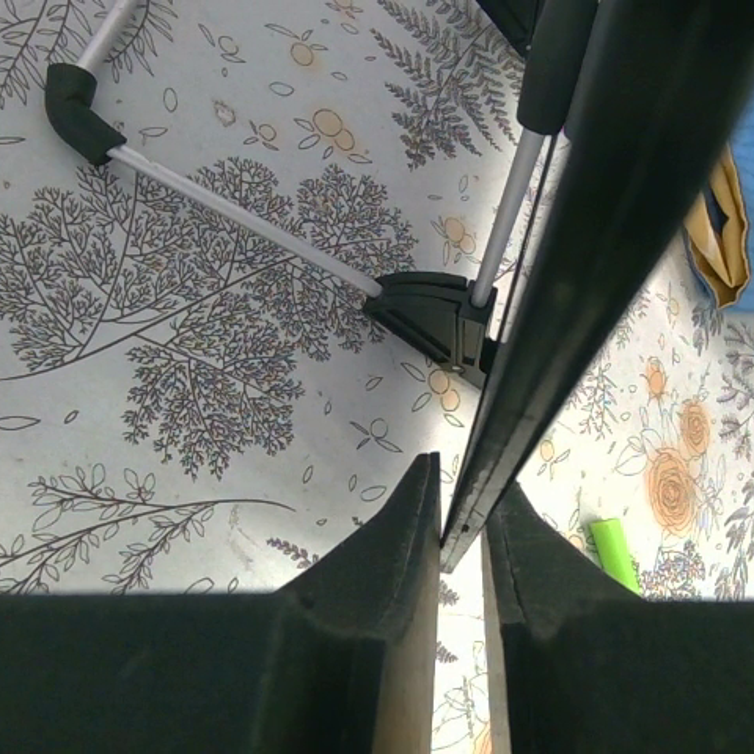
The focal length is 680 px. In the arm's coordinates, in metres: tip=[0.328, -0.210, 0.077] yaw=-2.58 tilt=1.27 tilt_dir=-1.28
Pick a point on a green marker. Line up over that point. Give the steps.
Green marker: at (605, 530)
Where the gripper would land: (312, 500)
Error right in the picture ≈ 0.129 m
Error up in the picture ≈ -0.001 m
Picture right, in the arm's axes = (cos(yaw), sin(yaw)) = (cos(-2.58), sin(-2.58)) = (-0.846, -0.533)
Picture up, in the arm's axes = (-sin(yaw), cos(yaw)) = (0.533, -0.846)
Move = error right * picture right + error up * picture up = 0.129 * (-0.846, -0.533) + (-0.001) * (0.533, -0.846) = (-0.110, -0.068) m
New position = tip + move = (0.328, -0.210) + (-0.110, -0.068) = (0.218, -0.278) m
Length of the move = sqrt((-0.110)^2 + (-0.068)^2) = 0.129 m
Lined up before the move (within 0.02 m)? 0.129 >= 0.02, so no
